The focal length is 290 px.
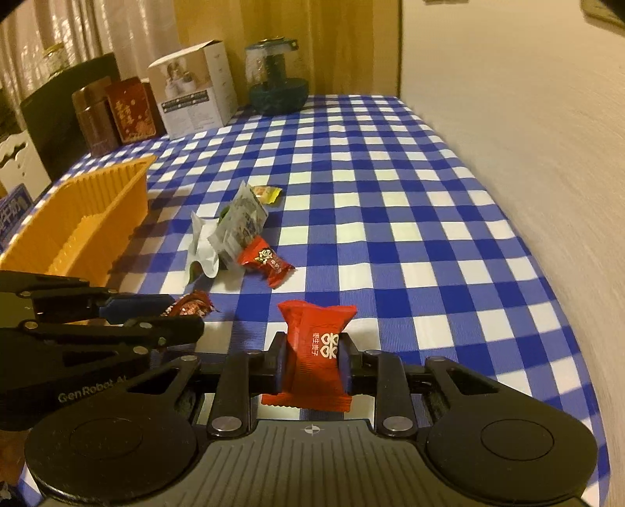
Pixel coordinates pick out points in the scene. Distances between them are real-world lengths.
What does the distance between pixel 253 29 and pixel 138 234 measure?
0.521 metres

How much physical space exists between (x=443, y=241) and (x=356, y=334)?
5.24 inches

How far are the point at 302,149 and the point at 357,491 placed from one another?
17.11 inches

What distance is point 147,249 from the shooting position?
0.292 meters

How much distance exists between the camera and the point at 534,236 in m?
0.236

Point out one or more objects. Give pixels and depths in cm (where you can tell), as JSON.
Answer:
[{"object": "white box", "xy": [195, 92], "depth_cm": 46.4}, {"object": "bright red snack pouch", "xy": [315, 351], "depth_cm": 13.3}, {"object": "dark green glass jar", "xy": [277, 82]}]

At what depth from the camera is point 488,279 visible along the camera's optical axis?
225 mm

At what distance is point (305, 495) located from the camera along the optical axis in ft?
0.126

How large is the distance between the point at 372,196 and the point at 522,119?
19.8 cm

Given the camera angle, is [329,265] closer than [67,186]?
Yes

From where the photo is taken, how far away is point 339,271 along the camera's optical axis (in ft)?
0.813

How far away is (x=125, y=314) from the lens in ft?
0.522

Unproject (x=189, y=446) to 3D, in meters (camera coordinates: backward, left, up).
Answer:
(-0.047, 0.024, -0.035)

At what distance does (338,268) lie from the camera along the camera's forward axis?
25.0 centimetres

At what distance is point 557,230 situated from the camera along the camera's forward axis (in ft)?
0.652

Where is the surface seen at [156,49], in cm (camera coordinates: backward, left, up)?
(-104.2, 81.7, 116.3)

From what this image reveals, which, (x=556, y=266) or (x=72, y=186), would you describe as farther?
(x=72, y=186)

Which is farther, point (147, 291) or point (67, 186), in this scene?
point (67, 186)
